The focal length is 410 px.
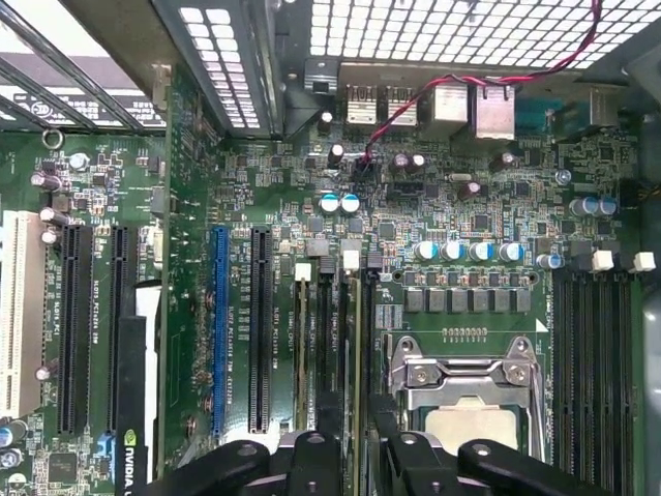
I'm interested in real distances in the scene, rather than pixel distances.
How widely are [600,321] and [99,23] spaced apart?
22.7 cm

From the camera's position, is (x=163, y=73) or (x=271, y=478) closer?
(x=271, y=478)

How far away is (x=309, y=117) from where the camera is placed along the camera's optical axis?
7.61 inches

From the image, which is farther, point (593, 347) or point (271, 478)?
point (593, 347)

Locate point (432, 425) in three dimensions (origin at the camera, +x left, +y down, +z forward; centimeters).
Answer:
(-4.6, 8.0, 18.4)

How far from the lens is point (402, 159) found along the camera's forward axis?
184 millimetres

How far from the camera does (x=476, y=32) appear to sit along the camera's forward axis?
0.140 metres

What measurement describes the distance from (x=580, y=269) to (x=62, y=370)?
0.230 metres

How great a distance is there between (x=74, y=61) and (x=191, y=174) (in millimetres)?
47

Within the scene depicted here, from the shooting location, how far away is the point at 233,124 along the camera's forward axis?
17.3 cm

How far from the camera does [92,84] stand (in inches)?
5.50

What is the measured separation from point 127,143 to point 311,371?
134 millimetres

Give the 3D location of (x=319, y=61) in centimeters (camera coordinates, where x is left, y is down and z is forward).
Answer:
(0.4, -7.2, 15.9)

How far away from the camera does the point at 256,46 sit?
11.4 cm

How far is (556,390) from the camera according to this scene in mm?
195

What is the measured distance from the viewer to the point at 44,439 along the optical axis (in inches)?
7.00

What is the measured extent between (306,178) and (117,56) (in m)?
0.094

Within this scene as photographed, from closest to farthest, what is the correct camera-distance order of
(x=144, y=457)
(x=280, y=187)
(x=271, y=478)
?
(x=271, y=478)
(x=144, y=457)
(x=280, y=187)

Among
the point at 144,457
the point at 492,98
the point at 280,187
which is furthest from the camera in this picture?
the point at 280,187

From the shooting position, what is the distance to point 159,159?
0.618 feet

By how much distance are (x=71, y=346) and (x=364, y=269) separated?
13.2cm

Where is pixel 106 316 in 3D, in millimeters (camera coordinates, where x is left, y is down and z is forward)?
(101, 31, 182)
